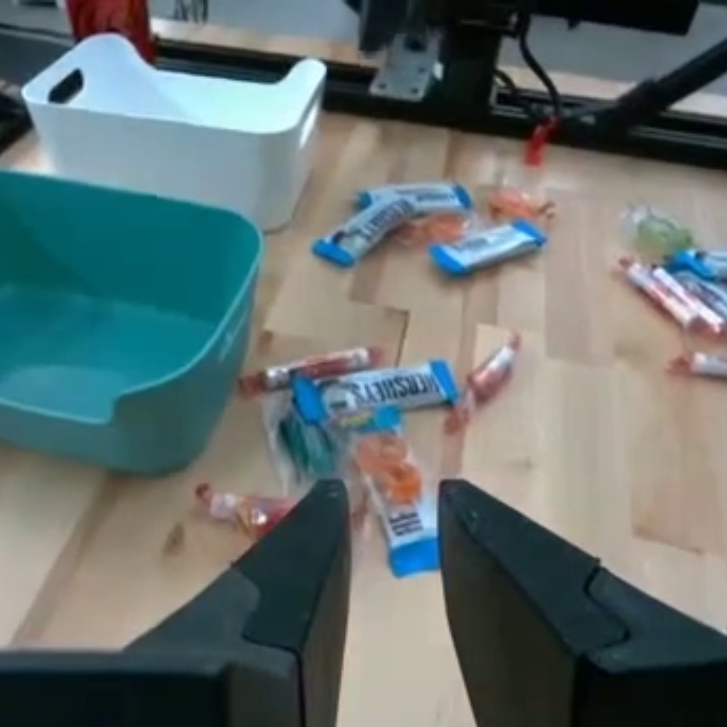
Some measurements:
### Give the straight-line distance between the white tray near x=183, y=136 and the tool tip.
399mm

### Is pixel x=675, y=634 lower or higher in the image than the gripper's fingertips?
lower

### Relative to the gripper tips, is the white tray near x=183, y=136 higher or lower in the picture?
higher

